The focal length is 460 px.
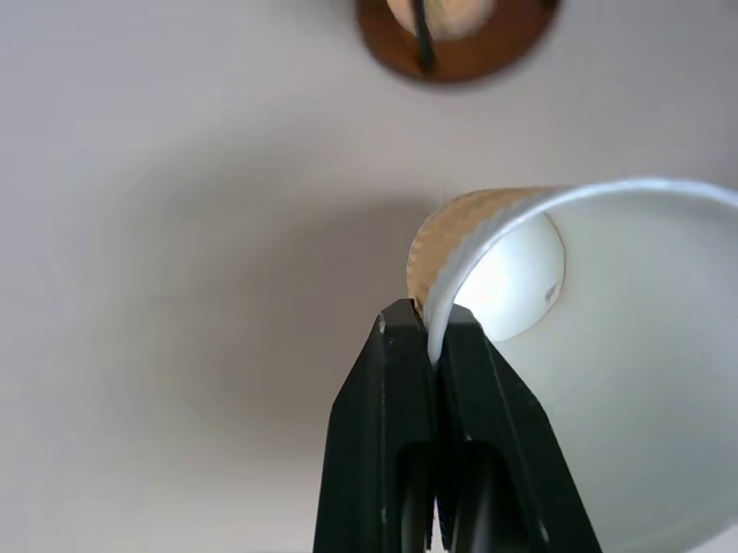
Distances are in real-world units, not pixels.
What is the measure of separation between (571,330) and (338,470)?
0.372 feet

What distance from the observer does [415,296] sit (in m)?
0.091

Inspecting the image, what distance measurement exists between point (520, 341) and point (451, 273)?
0.314ft

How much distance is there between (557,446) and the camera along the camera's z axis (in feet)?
0.198

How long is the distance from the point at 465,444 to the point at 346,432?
16mm

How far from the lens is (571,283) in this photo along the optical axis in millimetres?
150

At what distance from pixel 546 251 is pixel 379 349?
10.2 centimetres

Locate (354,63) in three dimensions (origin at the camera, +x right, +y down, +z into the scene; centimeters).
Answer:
(-0.8, -11.4, 24.0)

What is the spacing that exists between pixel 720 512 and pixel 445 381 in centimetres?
6.3

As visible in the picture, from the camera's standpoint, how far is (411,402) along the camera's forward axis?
2.46 inches

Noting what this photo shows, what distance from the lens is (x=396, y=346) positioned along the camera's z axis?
7.0 cm

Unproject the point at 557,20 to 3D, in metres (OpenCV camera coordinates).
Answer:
(0.093, -0.128, 0.222)

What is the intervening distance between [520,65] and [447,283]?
19.3 cm

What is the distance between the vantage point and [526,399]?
0.065 metres

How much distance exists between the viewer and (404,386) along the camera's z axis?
6.4cm

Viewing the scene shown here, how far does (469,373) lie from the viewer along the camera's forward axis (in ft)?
0.220

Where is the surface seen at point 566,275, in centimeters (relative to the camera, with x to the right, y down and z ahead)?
(6.6, -0.1, 15.1)

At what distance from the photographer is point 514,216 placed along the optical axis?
73 mm
